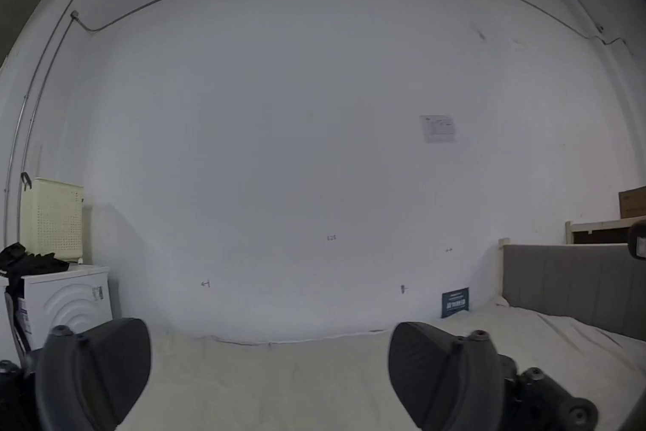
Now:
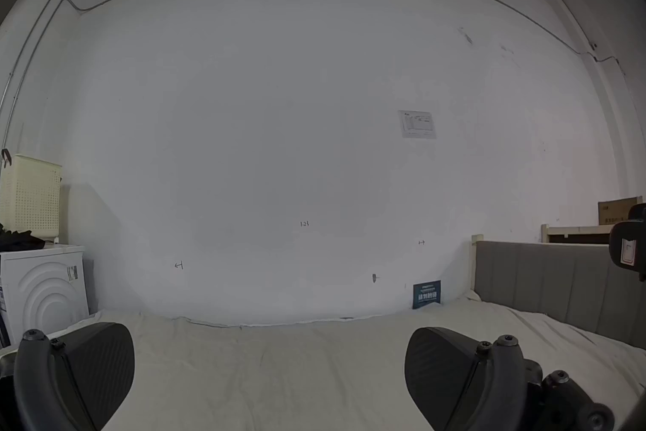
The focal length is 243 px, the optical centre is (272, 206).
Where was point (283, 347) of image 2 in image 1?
[313, 364]
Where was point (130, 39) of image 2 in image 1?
[143, 59]
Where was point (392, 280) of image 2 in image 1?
[422, 290]
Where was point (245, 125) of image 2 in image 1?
[266, 141]
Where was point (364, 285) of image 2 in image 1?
[393, 297]
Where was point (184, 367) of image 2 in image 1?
[216, 388]
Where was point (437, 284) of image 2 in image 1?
[466, 291]
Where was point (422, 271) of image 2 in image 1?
[451, 280]
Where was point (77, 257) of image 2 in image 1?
[102, 278]
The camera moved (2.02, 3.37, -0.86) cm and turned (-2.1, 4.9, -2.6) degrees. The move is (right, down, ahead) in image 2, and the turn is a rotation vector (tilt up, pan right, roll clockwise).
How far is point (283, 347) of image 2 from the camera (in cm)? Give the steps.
Same point in image 1: (313, 364)
Lens distortion: too large to triangulate
Estimated depth ≈ 79.1 cm
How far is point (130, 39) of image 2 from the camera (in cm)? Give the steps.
Same point in image 1: (143, 59)
Lens distortion: too large to triangulate
Estimated depth ≈ 134.2 cm
